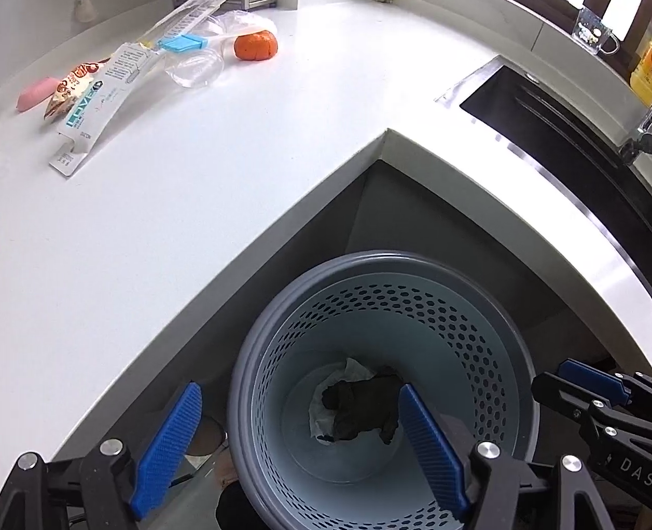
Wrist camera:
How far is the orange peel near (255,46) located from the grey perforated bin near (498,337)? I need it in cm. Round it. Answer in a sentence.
The actual distance between the orange peel near (255,46) and the grey perforated bin near (498,337) is close to 39 cm.
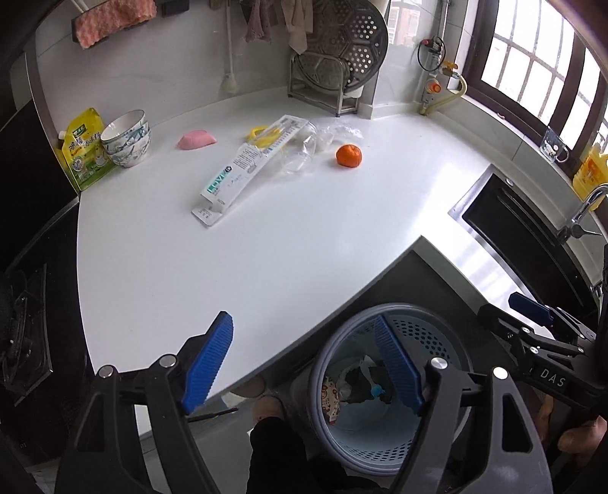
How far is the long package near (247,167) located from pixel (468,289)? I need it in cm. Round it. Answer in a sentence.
The actual distance between the long package near (247,167) and pixel (468,289) is close to 38 cm.
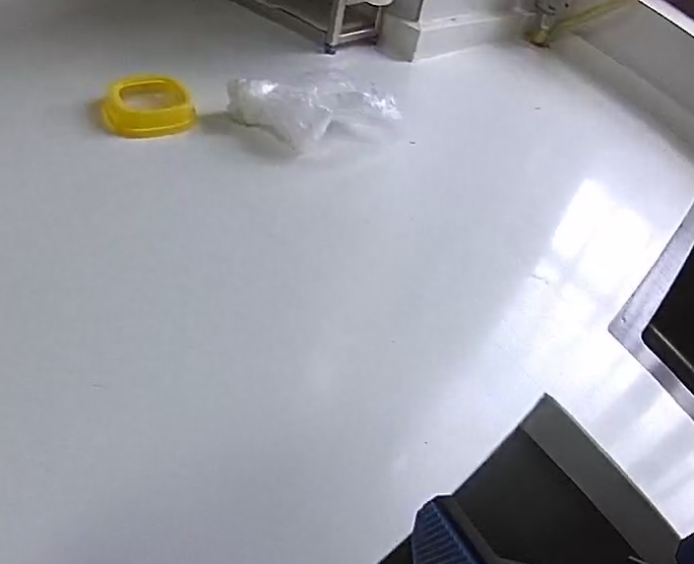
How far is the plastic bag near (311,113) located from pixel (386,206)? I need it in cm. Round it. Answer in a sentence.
The actual distance between the plastic bag near (311,113) and pixel (386,206) is close to 9 cm.
